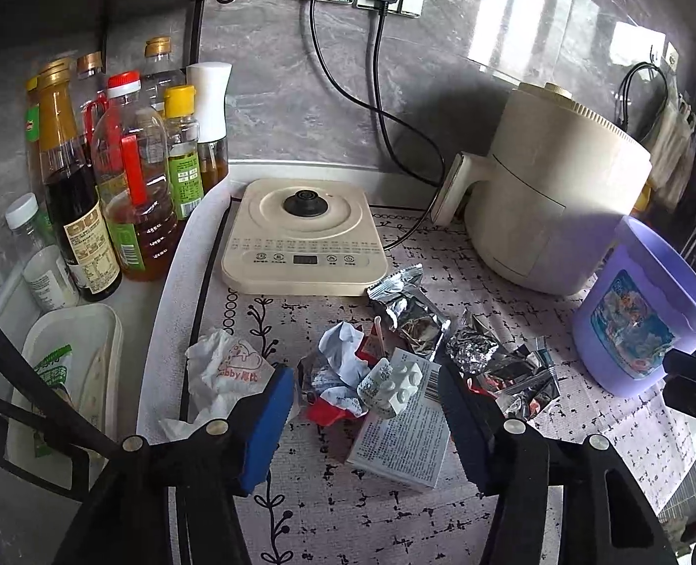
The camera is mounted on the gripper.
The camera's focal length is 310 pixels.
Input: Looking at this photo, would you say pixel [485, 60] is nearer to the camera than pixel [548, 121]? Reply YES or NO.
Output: NO
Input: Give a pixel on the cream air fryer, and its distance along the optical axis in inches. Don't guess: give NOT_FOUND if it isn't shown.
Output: [553, 193], 10.9 inches
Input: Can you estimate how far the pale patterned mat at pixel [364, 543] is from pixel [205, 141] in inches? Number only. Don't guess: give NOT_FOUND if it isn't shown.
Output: 17.0
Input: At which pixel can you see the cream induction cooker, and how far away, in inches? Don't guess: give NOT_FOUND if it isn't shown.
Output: [305, 242], 13.0 inches
